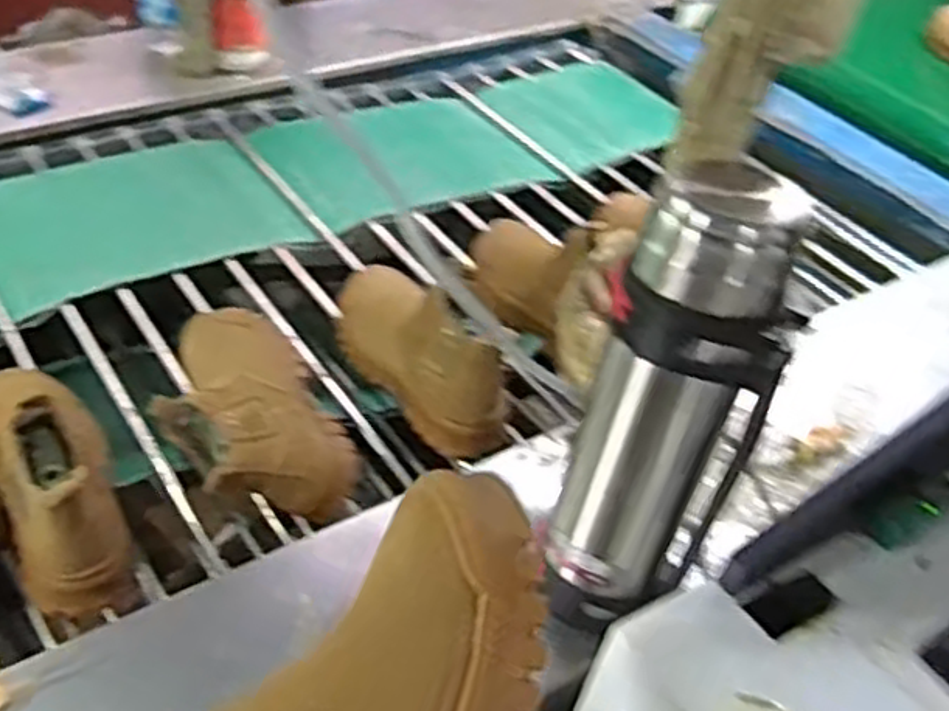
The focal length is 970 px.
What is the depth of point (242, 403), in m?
0.947
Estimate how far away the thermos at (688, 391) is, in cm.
72.5
